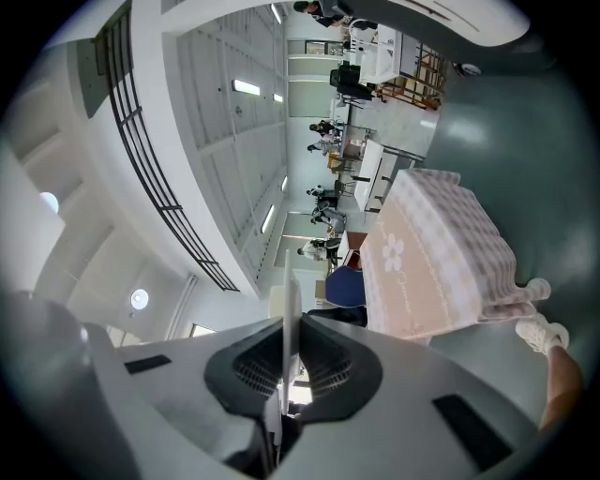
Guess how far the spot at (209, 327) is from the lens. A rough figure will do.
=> About 324 cm from the camera.
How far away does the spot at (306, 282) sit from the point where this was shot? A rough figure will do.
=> Around 428 cm.
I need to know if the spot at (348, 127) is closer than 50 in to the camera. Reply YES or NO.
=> NO
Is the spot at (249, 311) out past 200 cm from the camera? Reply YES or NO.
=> YES
